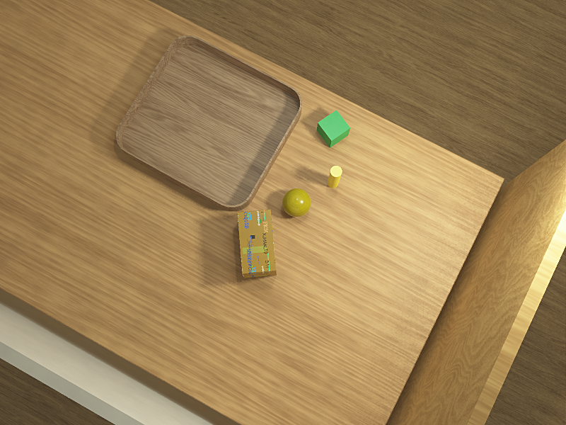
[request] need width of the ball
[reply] 6 centimetres wide.
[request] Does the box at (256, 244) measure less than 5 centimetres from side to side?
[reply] No
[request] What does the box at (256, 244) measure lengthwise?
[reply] I'd say 12 centimetres.
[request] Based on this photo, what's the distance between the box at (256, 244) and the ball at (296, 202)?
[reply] It comes to 11 centimetres.
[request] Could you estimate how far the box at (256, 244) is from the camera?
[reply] That's 124 centimetres.
